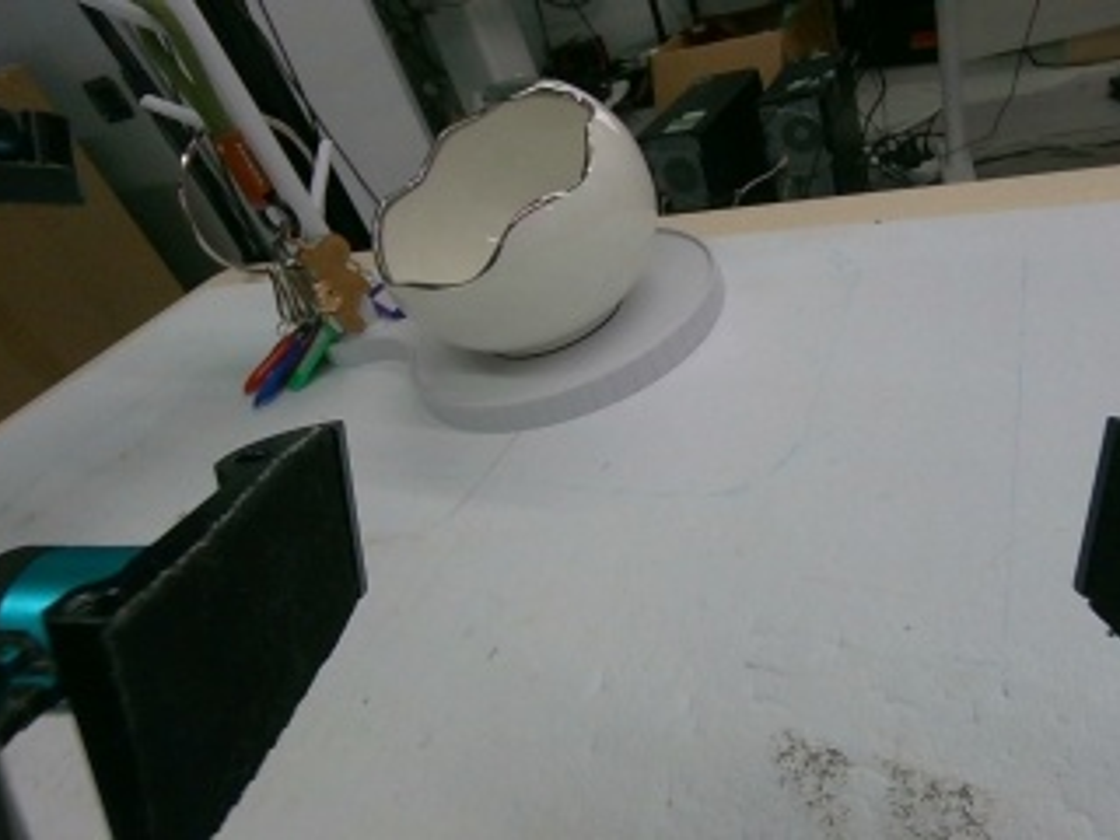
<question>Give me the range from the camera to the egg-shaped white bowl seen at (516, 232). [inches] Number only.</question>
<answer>11.8</answer>
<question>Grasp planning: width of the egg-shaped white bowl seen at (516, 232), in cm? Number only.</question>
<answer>12.4</answer>
